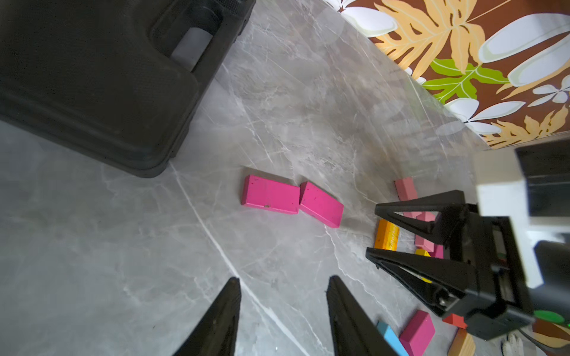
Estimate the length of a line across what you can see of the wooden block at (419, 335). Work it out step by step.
True span ~ 3.9 cm
Edges: (406, 326), (429, 342)
Apparent span = sqrt((429 - 406)**2 + (342 - 326)**2) = 28 px
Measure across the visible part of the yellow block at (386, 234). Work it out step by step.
True span ~ 2.9 cm
Edges: (376, 233), (397, 237)
Apparent span = sqrt((397 - 376)**2 + (237 - 233)**2) = 21 px
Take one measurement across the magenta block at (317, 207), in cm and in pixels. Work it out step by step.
True span ~ 3.2 cm
Edges: (313, 216), (327, 193)
Apparent span = sqrt((327 - 313)**2 + (216 - 193)**2) = 27 px
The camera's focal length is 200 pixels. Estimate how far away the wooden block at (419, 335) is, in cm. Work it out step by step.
Depth = focal length * true span / apparent span = 200 * 3.9 / 28 = 27.9 cm
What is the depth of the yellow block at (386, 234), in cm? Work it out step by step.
Depth = focal length * true span / apparent span = 200 * 2.9 / 21 = 27.6 cm
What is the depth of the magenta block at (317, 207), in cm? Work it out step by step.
Depth = focal length * true span / apparent span = 200 * 3.2 / 27 = 23.7 cm
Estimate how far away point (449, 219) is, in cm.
19.9
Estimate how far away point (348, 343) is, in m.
0.069
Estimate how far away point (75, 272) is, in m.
0.137
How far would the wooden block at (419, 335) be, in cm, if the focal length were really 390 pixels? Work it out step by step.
Depth = focal length * true span / apparent span = 390 * 3.9 / 28 = 54.3 cm
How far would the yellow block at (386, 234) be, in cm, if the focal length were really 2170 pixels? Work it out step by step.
Depth = focal length * true span / apparent span = 2170 * 2.9 / 21 = 299.7 cm
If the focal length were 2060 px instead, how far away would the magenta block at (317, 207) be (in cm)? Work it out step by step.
Depth = focal length * true span / apparent span = 2060 * 3.2 / 27 = 244.1 cm
